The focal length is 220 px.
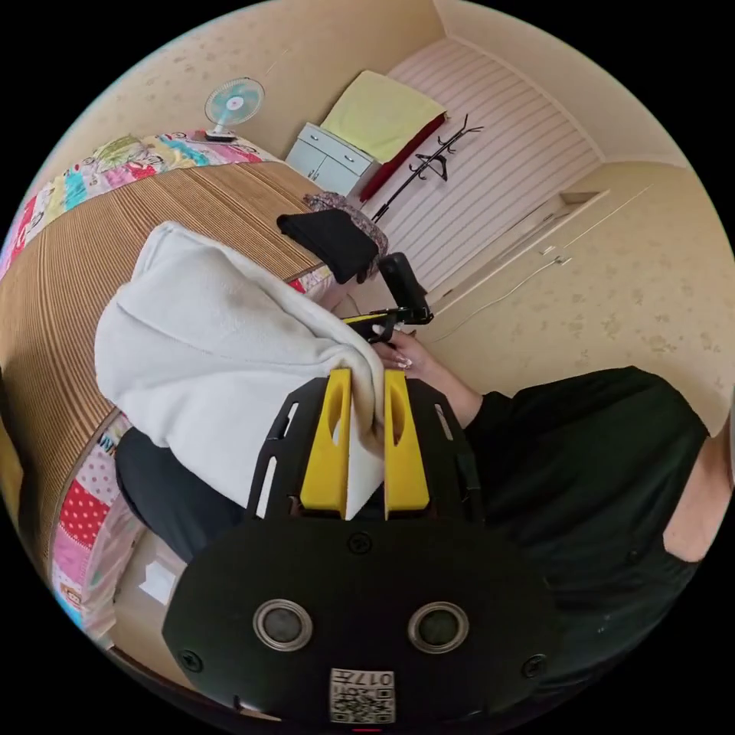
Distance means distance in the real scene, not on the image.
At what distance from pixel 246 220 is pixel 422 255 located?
2355 millimetres

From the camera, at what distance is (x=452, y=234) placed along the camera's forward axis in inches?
83.09

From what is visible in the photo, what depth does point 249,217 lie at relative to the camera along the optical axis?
56.2cm

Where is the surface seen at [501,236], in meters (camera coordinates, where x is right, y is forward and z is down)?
(1.487, 1.904, -1.576)

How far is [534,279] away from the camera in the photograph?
0.982 m

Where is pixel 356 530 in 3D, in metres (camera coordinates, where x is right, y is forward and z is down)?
(-0.004, 0.048, 0.041)

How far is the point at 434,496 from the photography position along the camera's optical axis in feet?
0.206

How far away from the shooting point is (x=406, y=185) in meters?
1.757

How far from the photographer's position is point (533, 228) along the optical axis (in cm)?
163.0

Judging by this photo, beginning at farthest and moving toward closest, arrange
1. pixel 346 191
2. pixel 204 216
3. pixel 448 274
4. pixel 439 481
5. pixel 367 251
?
pixel 448 274 > pixel 346 191 > pixel 367 251 > pixel 204 216 > pixel 439 481

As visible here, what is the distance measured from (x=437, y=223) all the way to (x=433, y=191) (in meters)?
0.394

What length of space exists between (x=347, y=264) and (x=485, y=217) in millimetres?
2208

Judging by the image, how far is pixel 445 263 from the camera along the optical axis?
2.408 meters

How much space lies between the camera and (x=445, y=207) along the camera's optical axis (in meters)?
1.900

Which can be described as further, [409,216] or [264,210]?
[409,216]

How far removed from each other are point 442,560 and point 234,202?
3.253ft

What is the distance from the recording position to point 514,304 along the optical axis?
1032 mm

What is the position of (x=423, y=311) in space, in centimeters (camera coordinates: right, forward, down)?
(7.7, 30.1, -9.2)

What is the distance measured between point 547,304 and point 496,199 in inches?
73.04

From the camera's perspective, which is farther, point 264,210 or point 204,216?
point 264,210

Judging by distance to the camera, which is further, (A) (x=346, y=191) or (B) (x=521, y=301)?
(A) (x=346, y=191)

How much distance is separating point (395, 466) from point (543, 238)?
1999 millimetres

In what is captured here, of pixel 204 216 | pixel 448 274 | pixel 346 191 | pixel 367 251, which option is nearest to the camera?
pixel 204 216
